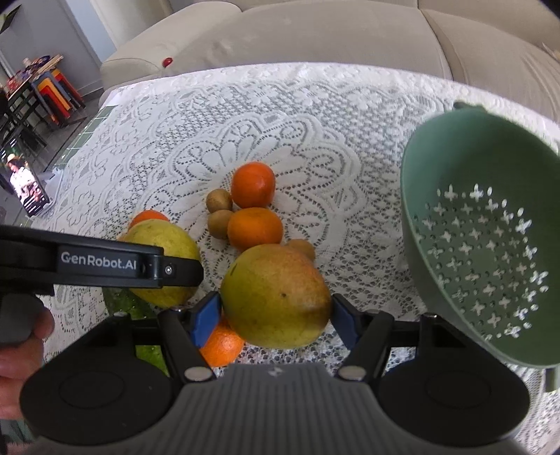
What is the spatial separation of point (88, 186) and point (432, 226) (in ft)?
1.58

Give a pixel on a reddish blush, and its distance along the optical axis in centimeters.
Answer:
[276, 296], 12.1 centimeters

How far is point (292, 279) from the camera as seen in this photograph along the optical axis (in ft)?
0.41

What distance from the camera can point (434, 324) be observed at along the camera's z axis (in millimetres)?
75

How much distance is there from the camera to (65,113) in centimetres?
170.7

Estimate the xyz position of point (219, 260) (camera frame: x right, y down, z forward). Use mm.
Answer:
(-50, 22, 230)

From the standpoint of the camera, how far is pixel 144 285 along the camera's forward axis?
0.10 metres

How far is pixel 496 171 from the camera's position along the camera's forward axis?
17.6 centimetres

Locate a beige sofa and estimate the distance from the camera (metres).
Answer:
(315, 31), 0.463 metres

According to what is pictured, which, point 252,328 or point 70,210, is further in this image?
point 70,210

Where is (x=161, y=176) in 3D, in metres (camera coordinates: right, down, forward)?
(-0.146, -0.076, 0.308)

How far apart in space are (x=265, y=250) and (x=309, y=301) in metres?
0.04

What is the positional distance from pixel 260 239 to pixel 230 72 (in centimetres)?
39.1

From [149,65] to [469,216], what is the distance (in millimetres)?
843

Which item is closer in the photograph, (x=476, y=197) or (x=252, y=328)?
(x=252, y=328)

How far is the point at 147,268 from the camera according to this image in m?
0.10

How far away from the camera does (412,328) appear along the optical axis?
83 millimetres

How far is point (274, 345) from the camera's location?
0.421 feet

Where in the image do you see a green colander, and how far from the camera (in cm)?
(482, 238), 18.3 cm

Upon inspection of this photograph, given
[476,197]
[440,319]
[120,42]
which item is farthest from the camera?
[120,42]
